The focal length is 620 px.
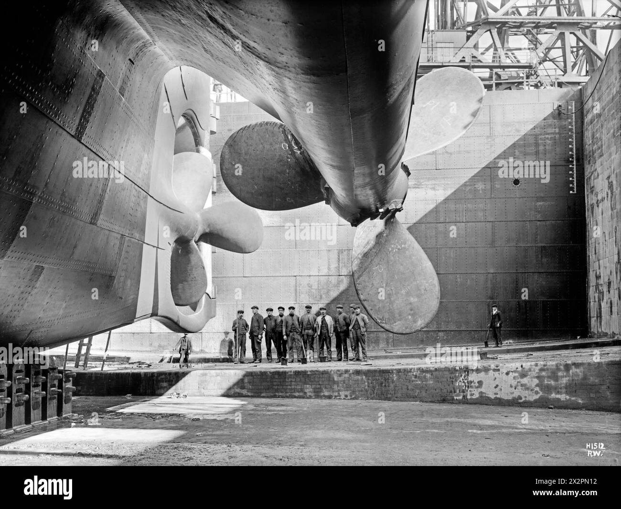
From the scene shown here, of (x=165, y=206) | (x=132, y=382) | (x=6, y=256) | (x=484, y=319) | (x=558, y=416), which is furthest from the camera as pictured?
(x=484, y=319)

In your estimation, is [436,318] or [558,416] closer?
[558,416]

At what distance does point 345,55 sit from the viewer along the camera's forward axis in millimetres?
2688

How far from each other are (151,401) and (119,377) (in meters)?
1.22

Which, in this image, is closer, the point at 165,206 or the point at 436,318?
the point at 165,206

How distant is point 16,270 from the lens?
4.43 m

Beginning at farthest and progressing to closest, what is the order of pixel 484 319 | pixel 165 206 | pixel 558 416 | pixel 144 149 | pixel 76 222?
1. pixel 484 319
2. pixel 558 416
3. pixel 165 206
4. pixel 144 149
5. pixel 76 222

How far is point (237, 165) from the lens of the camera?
6992mm

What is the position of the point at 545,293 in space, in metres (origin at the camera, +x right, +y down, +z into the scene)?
(6.60, 1.11, 17.36)

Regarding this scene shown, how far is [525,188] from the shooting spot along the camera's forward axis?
693 inches

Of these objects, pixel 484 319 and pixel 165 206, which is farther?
pixel 484 319

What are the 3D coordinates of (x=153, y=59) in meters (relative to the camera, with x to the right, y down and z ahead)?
(-1.57, -1.94, 6.14)

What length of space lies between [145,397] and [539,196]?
12018 mm

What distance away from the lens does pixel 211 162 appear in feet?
35.1

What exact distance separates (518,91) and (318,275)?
25.4ft

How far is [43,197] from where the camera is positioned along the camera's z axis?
4.43 m

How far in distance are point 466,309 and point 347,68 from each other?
15.5 meters

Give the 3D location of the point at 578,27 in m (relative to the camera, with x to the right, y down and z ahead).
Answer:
(9.53, -8.06, 21.94)

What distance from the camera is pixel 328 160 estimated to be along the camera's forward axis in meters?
4.50

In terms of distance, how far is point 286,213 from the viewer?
59.7 ft

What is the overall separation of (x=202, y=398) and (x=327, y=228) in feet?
24.6

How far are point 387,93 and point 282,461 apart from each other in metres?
4.65

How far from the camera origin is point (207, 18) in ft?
11.1
